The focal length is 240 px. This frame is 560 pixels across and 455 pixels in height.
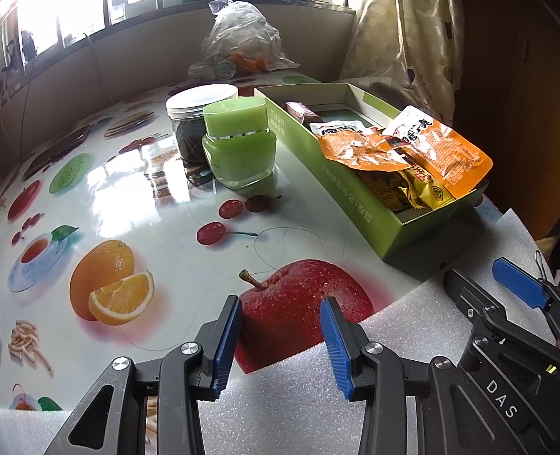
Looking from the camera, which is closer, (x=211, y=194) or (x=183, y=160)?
(x=211, y=194)

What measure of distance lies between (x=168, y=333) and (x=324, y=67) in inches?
31.65

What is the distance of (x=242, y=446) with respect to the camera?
72 mm

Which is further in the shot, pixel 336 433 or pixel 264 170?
pixel 264 170

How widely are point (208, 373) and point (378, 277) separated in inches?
4.52

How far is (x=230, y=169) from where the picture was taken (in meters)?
0.172

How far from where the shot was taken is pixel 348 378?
2.51 inches

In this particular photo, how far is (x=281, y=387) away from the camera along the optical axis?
9.2 centimetres

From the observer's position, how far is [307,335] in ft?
0.381

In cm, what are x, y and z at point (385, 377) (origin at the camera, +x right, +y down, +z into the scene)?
(3.3, 4.6, 5.7)

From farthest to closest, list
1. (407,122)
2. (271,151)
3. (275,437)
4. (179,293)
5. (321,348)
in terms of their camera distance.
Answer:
(407,122)
(271,151)
(179,293)
(321,348)
(275,437)

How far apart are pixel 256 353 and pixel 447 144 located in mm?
229

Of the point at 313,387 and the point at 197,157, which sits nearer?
the point at 313,387

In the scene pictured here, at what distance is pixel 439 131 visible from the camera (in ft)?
0.590

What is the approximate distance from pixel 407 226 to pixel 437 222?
5.0cm

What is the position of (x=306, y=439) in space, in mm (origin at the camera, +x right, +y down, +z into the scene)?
(12, 96, 75)

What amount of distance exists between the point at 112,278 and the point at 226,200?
105mm

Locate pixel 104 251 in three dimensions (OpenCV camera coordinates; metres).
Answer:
(-0.136, 0.016, 0.146)

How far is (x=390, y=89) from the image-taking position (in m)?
0.525

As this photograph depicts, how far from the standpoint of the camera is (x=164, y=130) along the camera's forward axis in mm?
271

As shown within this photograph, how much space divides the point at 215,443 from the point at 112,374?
0.062 m

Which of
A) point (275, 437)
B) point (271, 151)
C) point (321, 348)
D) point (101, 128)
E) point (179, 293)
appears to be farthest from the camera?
point (101, 128)

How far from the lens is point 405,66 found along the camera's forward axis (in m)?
0.489
